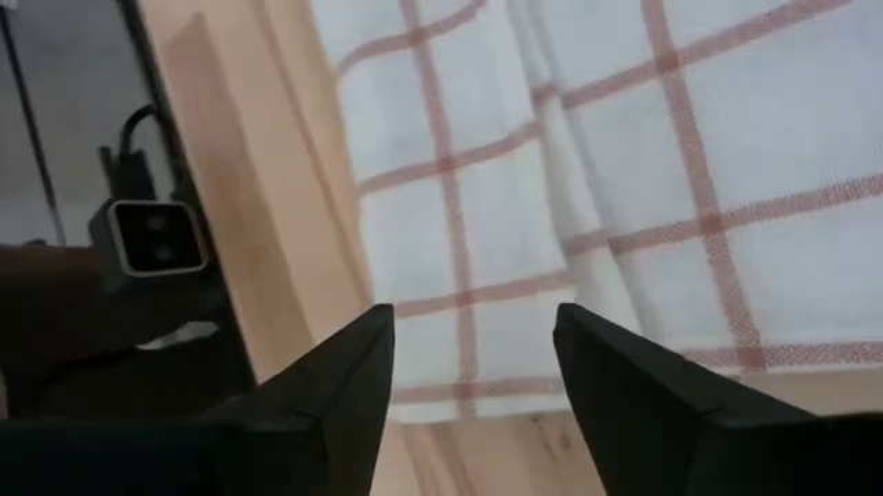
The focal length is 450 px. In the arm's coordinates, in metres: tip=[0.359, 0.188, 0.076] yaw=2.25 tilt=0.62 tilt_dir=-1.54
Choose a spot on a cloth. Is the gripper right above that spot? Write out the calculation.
Cloth: at (617, 150)
Where the gripper would land: (565, 297)
Gap right in the picture ~ 0.020 m
Gap up in the picture ~ 0.055 m
Picture right, in the arm's axes = (cos(yaw), sin(yaw)) = (cos(2.25), sin(2.25)) = (-0.628, 0.778)
Picture up, in the arm's axes = (-sin(yaw), cos(yaw)) = (-0.778, -0.628)
Move = gap right * picture right + gap up * picture up = 0.020 * (-0.628, 0.778) + 0.055 * (-0.778, -0.628) = (-0.055, -0.019) m
Target = tip + move = (0.359, 0.188) + (-0.055, -0.019) = (0.304, 0.169) m
Distance to move = sqrt((-0.055)**2 + (-0.019)**2) = 0.058 m
Lined up (within 0.02 m)? 0.058 >= 0.02, so no
